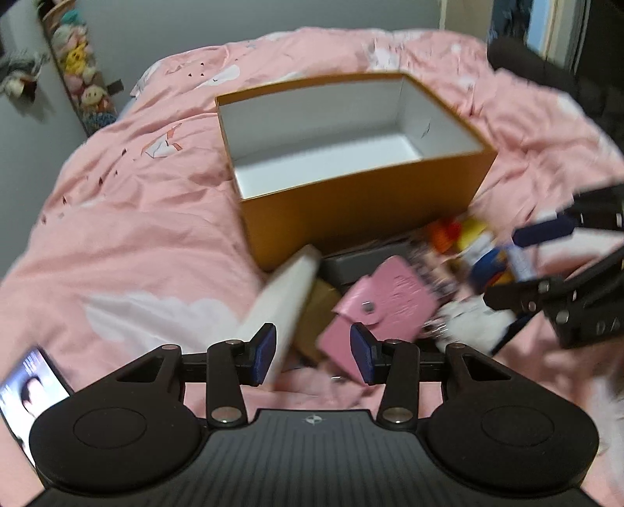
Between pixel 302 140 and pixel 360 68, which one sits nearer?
pixel 302 140

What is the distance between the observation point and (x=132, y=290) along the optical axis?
203mm

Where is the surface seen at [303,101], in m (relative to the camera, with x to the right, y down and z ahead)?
(-0.028, -0.216, 0.346)

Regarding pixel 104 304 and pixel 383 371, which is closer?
pixel 383 371

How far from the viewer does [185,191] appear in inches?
12.56

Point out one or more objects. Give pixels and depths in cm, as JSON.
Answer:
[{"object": "bed", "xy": [129, 234], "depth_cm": 23.4}]

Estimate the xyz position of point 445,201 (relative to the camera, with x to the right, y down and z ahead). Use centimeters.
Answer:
(14.1, -7.0, 31.0)

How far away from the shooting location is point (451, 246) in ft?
1.020

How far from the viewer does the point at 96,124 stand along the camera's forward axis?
1.011m

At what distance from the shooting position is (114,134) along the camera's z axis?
0.369m

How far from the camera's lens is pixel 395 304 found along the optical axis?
21.3 centimetres

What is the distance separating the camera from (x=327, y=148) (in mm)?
400

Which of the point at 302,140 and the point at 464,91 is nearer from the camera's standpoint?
the point at 302,140

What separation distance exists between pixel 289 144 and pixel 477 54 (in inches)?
31.29

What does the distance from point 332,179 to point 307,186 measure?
0.020m

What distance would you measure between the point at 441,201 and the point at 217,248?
24.8cm

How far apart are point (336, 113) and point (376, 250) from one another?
24.9 cm

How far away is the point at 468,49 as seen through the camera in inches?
26.77
